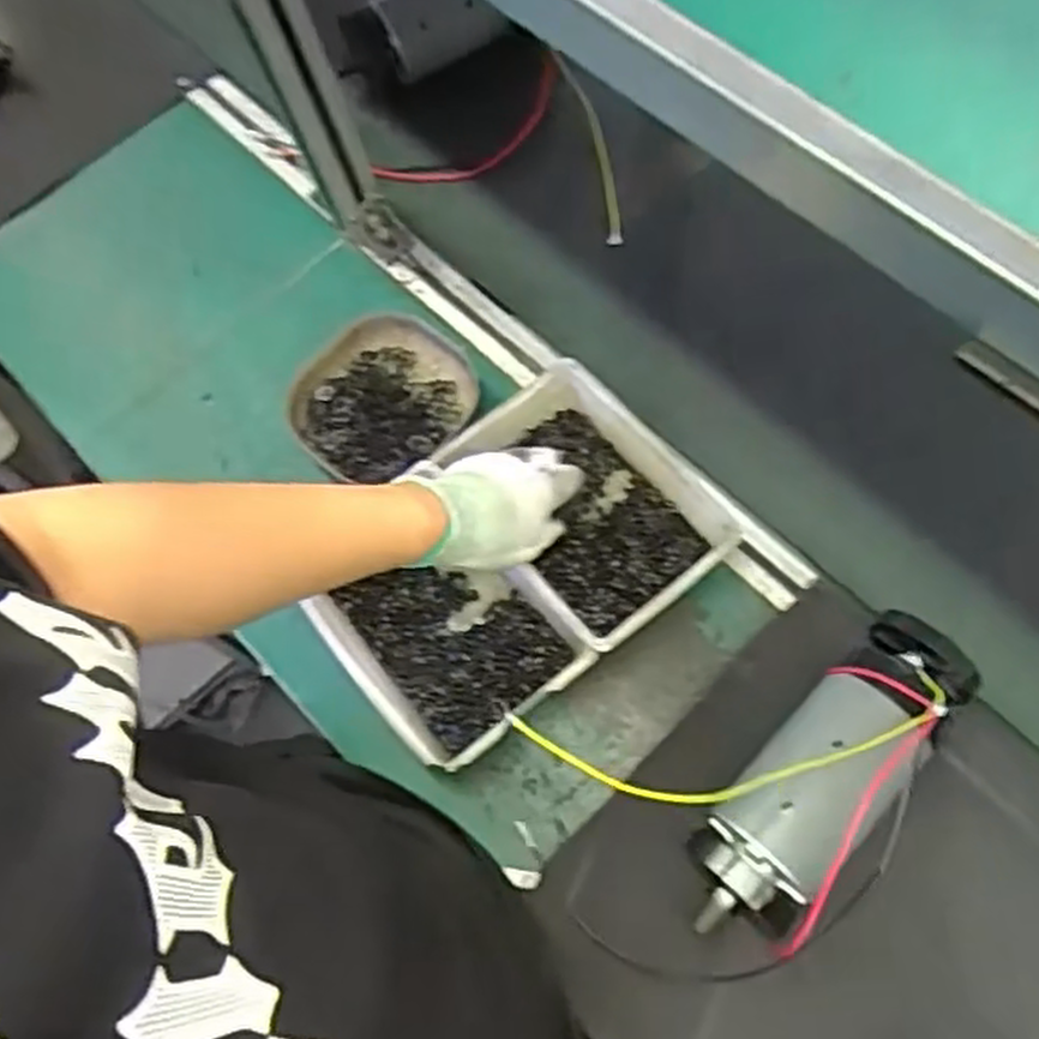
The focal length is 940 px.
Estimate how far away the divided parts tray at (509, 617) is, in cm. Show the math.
Opposite edges: (359, 687), (662, 440)
Actual size ≈ 29.3 cm
Size in the image = √((662 − 359)² + (687 − 440)²) = 391 px
Distance from the camera = focal length × actual size ÷ size in the image = 940 × 29.3 ÷ 391 = 70.4 cm
